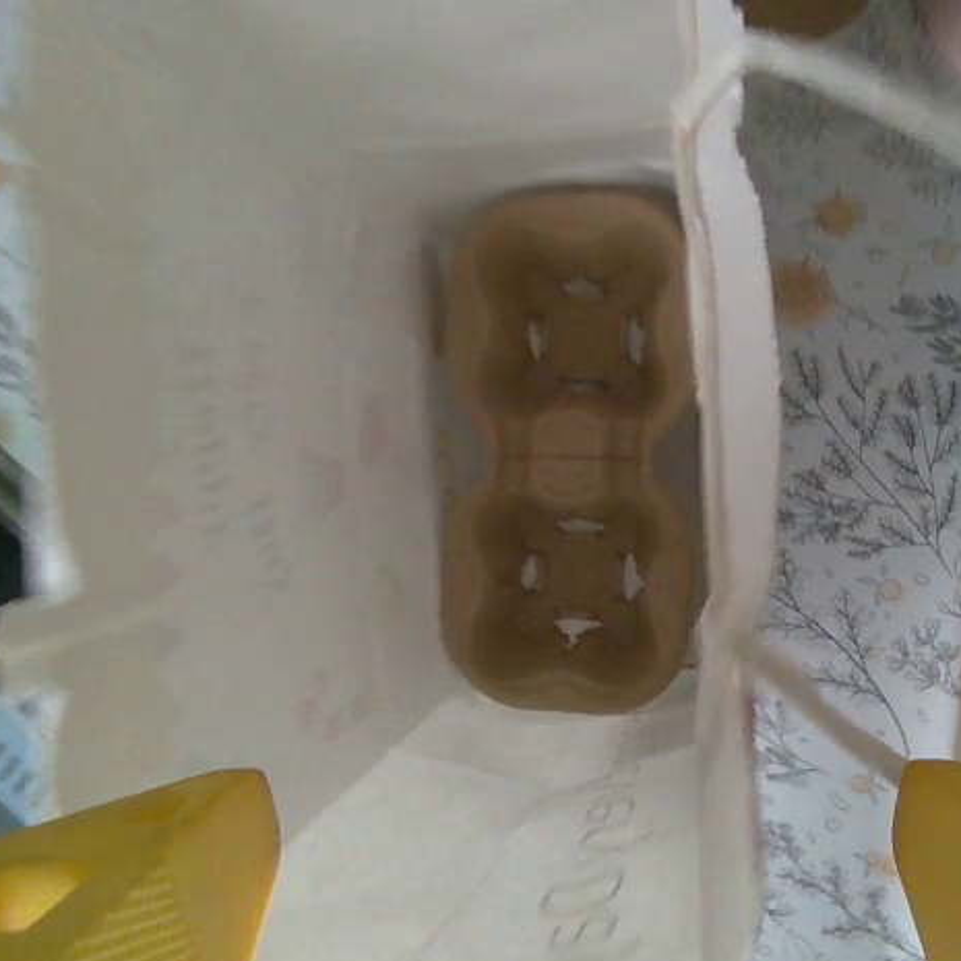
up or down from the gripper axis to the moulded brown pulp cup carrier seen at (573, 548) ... down
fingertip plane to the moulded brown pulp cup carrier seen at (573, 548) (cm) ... 26
